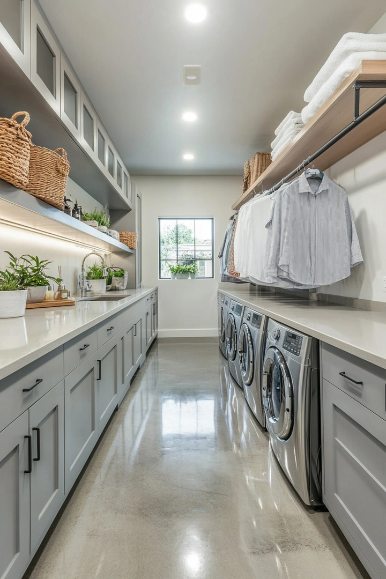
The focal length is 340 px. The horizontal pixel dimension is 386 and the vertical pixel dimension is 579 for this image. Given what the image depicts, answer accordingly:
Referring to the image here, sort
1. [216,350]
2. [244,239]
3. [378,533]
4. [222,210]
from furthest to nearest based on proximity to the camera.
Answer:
1. [222,210]
2. [216,350]
3. [244,239]
4. [378,533]

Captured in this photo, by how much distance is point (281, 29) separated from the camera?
2.31 m

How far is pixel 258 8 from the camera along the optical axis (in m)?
2.12

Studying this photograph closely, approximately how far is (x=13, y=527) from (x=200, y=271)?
16.9ft

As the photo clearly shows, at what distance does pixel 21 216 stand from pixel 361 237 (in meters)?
2.24

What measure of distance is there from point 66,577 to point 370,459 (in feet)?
3.75

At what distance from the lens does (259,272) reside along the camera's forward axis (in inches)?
115

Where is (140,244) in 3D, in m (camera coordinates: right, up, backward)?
(-0.88, 0.76, -5.63)

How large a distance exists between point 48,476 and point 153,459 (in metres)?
0.86

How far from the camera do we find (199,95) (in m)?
3.13

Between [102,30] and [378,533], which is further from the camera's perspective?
[102,30]

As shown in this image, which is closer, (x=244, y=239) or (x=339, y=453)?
(x=339, y=453)

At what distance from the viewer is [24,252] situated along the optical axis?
250 centimetres

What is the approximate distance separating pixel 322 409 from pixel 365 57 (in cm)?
168

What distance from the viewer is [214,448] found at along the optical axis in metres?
2.15

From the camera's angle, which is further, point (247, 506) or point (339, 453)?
point (247, 506)

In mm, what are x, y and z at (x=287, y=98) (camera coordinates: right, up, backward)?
(905, 1828, -3229)

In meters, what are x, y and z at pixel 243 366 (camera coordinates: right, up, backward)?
(0.43, -0.65, -2.84)

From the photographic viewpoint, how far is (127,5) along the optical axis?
207 centimetres

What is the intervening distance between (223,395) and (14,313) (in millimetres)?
1954

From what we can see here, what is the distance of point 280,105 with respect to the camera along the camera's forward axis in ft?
11.0

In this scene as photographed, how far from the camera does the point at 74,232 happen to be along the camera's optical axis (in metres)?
2.84

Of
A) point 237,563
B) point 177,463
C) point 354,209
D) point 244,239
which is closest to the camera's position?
point 237,563
